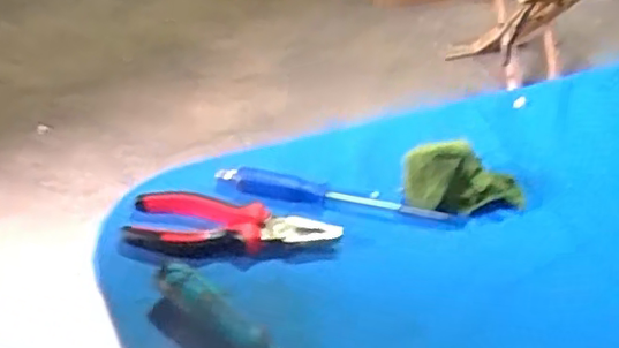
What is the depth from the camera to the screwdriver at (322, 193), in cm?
58.5
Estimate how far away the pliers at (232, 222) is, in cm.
54.9
